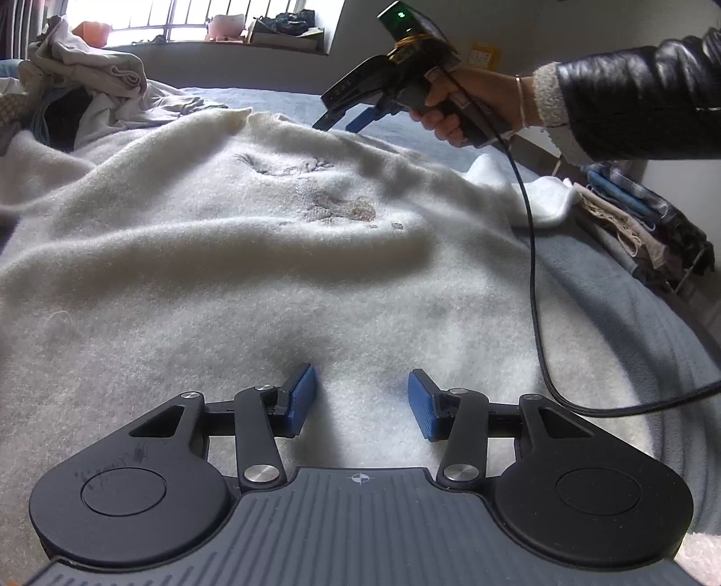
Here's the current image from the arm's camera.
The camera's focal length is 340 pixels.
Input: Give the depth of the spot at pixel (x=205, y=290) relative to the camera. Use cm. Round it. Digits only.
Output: 16
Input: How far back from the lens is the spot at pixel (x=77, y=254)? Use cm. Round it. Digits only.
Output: 15
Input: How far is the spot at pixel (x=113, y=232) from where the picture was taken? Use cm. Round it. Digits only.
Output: 17
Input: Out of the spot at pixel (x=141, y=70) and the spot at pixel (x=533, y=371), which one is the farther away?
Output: spot at pixel (x=141, y=70)
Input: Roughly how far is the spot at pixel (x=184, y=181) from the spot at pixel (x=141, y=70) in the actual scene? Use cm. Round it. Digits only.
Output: 40
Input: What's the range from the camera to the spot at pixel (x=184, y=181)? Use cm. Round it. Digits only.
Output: 24
